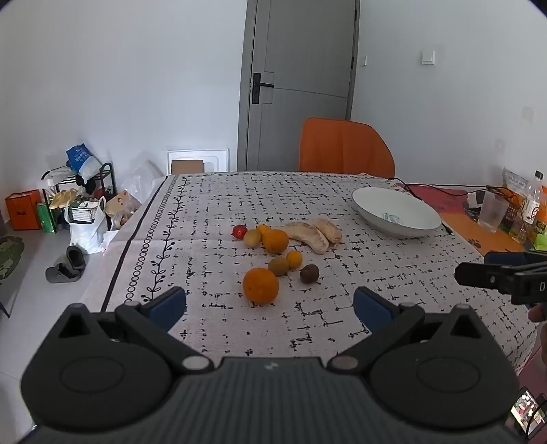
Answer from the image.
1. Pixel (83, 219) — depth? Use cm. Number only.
139.1
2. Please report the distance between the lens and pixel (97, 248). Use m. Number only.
1.467
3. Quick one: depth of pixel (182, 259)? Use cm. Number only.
34.8
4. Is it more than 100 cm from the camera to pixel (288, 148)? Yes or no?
Yes
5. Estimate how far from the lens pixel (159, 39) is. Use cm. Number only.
130.5
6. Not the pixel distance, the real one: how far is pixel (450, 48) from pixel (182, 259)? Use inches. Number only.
56.4
